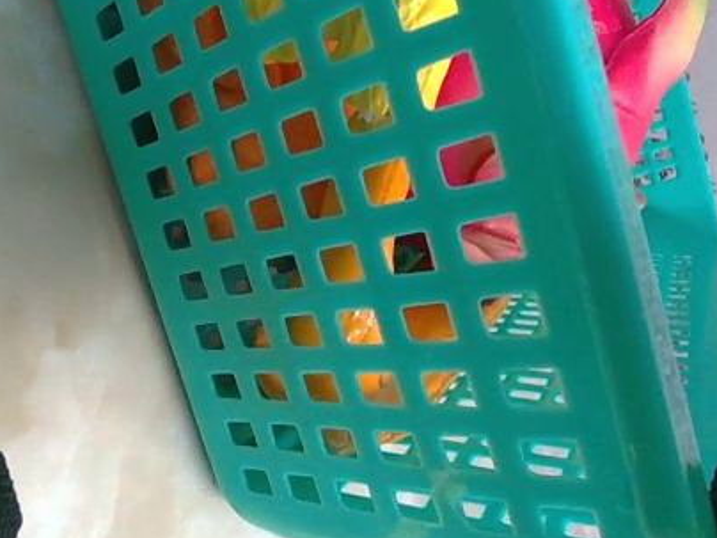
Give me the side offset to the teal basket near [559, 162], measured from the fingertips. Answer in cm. Right by 2.4 centimeters.
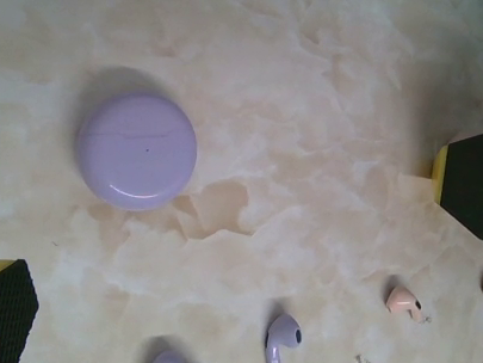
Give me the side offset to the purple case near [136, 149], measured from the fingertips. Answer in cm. Left by 5.1 centimeters.
